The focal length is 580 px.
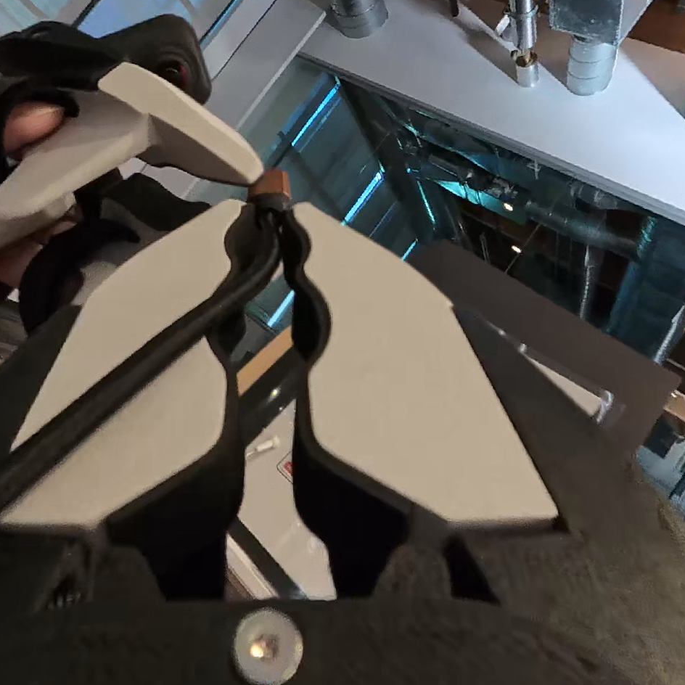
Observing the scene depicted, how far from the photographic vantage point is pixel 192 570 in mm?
382

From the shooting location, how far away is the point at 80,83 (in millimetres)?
149

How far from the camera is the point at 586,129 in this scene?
2903 millimetres

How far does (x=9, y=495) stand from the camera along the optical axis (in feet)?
0.218

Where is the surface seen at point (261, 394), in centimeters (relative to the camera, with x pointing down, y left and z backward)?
(4.6, 8.3, -57.9)

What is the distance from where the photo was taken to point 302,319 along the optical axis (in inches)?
4.05

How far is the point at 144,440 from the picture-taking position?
7.4 cm

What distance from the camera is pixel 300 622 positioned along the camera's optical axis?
57 millimetres

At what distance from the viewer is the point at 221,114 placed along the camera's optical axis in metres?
3.458

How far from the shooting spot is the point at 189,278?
0.099 m
